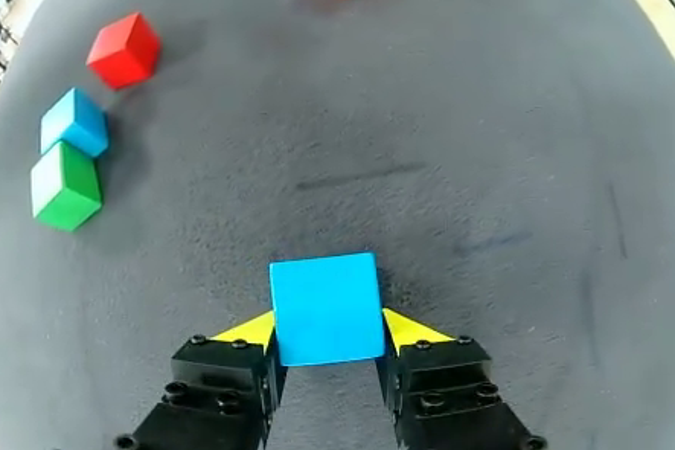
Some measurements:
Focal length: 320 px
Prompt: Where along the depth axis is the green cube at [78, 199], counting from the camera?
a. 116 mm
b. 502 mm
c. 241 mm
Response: a

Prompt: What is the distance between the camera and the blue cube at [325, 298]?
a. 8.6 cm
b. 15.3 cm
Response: a

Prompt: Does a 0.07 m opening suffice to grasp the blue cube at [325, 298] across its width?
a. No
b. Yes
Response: b

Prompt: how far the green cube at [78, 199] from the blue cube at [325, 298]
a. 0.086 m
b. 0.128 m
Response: b

